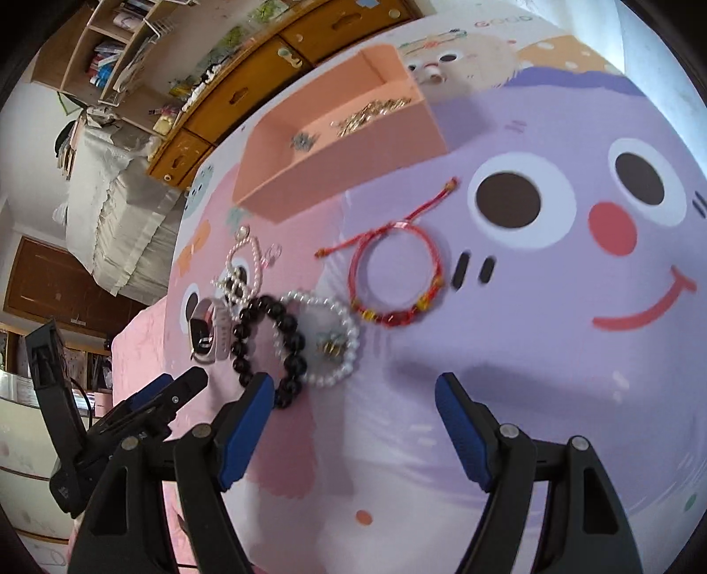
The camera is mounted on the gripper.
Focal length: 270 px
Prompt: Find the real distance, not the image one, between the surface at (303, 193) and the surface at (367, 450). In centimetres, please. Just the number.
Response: 18.7

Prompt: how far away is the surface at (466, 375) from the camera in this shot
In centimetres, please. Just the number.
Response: 12.5

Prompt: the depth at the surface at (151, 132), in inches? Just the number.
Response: 32.5

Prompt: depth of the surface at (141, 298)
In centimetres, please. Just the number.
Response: 191.9

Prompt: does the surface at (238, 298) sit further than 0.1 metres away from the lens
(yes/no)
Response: yes

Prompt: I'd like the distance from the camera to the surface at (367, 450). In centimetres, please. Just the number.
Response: 14.4

